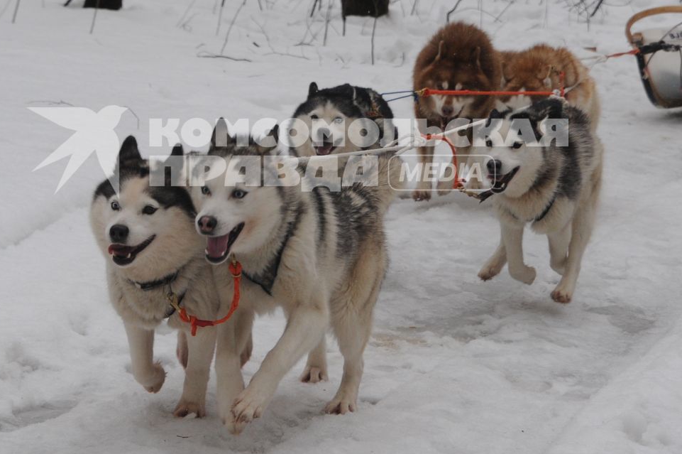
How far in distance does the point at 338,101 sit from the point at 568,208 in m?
1.17

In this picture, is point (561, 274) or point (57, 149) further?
point (57, 149)

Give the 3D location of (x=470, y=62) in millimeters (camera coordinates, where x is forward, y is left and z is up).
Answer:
(6393, -744, 946)

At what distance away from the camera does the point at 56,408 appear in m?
3.93

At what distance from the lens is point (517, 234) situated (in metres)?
5.09

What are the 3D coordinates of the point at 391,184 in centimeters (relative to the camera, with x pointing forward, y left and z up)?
(535, -24, 21)

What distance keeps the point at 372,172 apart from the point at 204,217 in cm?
173

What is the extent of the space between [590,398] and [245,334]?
49.7 inches

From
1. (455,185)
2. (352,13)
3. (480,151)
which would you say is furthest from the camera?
(352,13)

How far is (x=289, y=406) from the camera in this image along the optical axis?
413cm

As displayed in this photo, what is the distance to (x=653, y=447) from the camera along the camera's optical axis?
3544 millimetres

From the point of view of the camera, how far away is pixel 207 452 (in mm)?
3688

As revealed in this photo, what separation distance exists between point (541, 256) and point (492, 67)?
3.94 ft

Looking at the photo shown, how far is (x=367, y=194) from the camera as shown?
4.46 metres

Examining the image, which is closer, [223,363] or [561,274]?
[223,363]

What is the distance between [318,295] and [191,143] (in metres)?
2.90

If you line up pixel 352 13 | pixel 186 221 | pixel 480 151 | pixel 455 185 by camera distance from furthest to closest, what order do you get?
1. pixel 352 13
2. pixel 455 185
3. pixel 480 151
4. pixel 186 221

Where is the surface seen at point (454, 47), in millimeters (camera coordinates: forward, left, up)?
(6364, -652, 1032)

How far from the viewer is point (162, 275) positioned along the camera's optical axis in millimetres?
3607

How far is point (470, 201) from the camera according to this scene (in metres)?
6.62

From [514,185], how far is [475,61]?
5.37 ft

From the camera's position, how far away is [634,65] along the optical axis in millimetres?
9845

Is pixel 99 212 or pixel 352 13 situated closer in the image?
pixel 99 212
